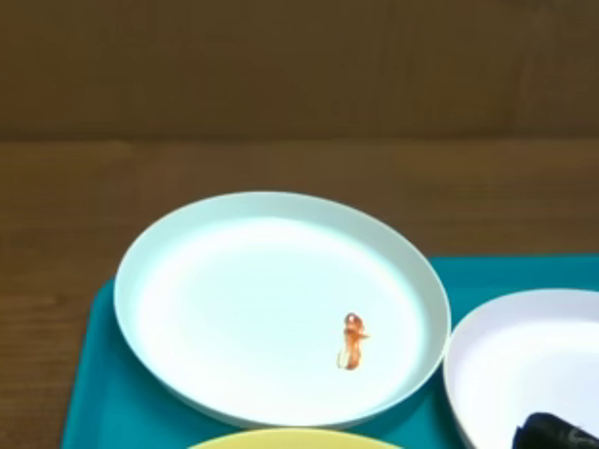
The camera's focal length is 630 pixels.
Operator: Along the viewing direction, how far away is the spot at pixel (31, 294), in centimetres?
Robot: 37.9 centimetres.
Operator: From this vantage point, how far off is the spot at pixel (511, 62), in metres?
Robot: 0.626 metres.
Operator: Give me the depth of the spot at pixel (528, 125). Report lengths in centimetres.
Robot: 66.6 centimetres.
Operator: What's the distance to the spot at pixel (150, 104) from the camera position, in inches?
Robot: 22.9 inches.
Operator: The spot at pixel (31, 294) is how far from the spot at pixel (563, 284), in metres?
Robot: 0.344 metres.
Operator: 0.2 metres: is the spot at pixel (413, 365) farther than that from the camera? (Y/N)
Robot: Y.
